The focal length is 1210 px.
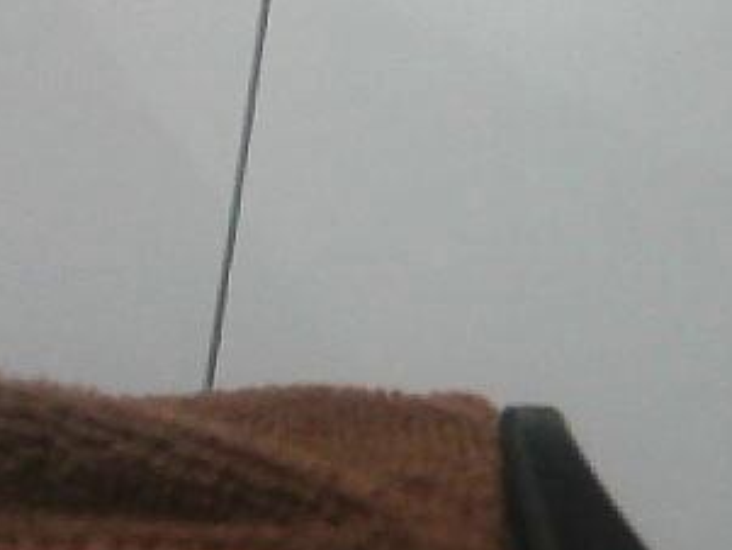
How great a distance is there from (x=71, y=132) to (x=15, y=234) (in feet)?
0.261

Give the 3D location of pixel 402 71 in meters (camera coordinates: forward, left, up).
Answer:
(0.802, -0.024, 0.135)

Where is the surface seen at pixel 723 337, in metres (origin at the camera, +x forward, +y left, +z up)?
(0.701, -0.209, -0.037)

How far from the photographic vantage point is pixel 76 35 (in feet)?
2.919

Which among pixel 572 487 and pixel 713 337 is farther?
pixel 713 337

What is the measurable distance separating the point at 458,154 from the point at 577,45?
10.4cm

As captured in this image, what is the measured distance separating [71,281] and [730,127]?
447 millimetres

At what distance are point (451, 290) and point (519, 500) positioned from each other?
0.666 meters

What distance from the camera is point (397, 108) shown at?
797mm

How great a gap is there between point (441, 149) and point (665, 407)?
21.7 centimetres

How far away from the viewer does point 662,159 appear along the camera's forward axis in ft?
2.402

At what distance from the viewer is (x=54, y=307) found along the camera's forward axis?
2.780 ft

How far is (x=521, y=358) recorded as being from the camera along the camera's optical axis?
74.0cm

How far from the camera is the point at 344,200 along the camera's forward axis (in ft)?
2.618

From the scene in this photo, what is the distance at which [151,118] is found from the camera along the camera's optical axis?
857 mm

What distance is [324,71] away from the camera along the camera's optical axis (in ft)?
2.691

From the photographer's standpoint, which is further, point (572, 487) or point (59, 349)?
point (59, 349)

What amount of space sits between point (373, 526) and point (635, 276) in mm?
653

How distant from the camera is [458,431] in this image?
0.110 m

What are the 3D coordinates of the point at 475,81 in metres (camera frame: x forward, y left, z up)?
(0.783, -0.071, 0.126)

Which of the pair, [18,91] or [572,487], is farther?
[18,91]
